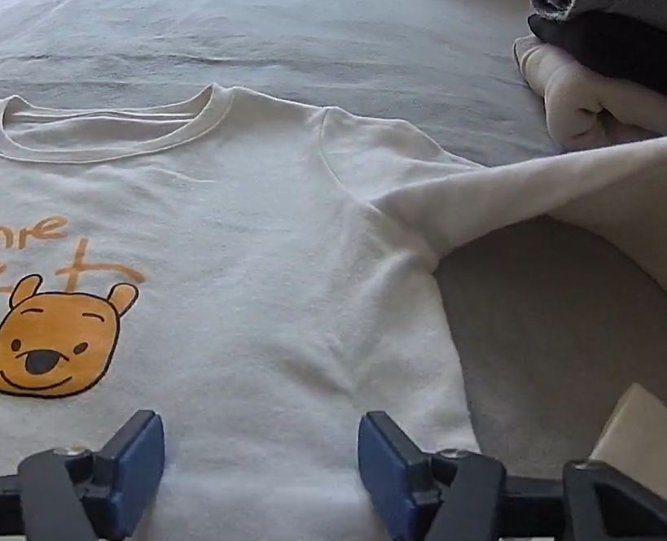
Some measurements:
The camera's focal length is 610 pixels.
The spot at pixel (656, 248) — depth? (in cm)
21.8 cm, roughly.
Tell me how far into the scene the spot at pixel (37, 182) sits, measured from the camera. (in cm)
It's about 27.3 cm away.
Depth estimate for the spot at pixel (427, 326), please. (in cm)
About 19.8 cm from the camera.
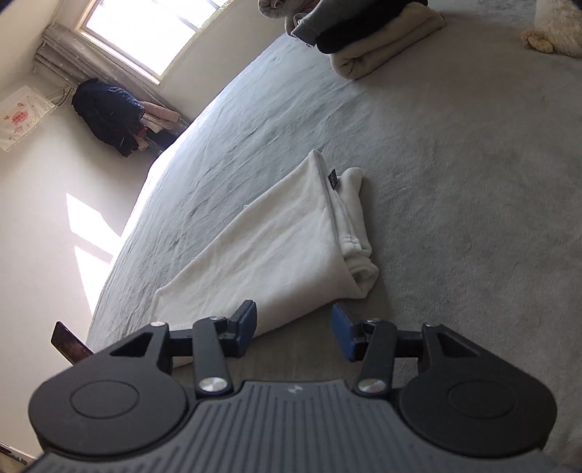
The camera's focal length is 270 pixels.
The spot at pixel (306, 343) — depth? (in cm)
18.5 cm, roughly.
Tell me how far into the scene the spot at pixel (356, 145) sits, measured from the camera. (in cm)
It's about 26.3 cm away.
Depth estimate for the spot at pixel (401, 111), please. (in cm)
About 23.8 cm from the camera.
